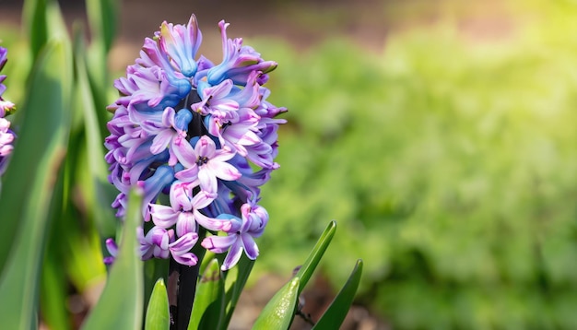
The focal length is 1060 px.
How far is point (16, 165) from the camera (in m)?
0.49
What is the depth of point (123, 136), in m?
0.48
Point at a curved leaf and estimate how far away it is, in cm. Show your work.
Pixel: (315, 255)
Edges: (299, 293), (335, 221)
Apparent size = √((335 - 299)² + (293 - 221)²) = 80 px
Actual size ≈ 3.8 cm
Depth = focal length × actual size / apparent size = 1060 × 3.8 / 80 = 50.4 cm
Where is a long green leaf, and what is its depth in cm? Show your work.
Pixel: (94, 149)
Edges: (77, 33), (105, 236)
Apparent size = √((105 - 77)² + (236 - 33)²) = 205 px
Actual size ≈ 11.5 cm
Depth = focal length × actual size / apparent size = 1060 × 11.5 / 205 = 59.5 cm
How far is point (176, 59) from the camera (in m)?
0.49
